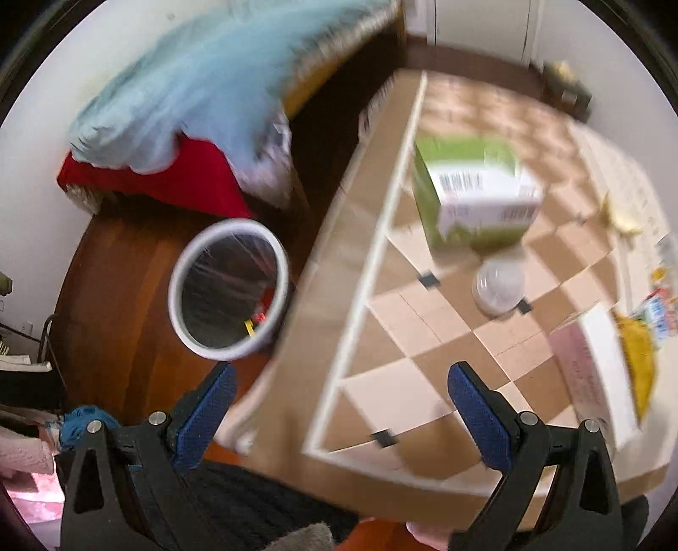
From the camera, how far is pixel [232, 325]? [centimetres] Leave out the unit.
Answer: 56.7
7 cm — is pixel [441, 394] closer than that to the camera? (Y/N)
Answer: N.
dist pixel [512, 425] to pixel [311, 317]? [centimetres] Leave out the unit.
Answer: 15.2
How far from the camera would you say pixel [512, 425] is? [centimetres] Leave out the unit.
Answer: 6.0
